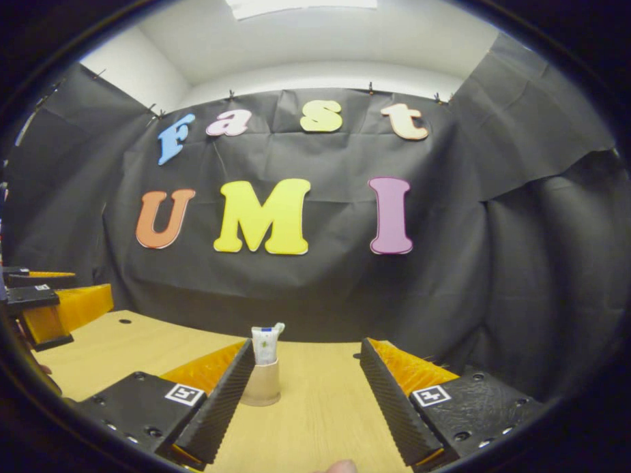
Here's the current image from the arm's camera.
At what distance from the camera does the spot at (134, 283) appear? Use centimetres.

It's roughly 70.7 cm from the lens.

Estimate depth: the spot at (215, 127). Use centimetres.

89.2 cm.

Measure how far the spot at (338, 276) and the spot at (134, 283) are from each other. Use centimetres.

Around 88.9 cm.

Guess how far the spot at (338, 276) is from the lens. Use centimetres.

Approximately 68.4 cm.

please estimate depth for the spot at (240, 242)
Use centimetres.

Around 73.5 cm.

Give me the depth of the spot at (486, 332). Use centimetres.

Its depth is about 62.1 cm.

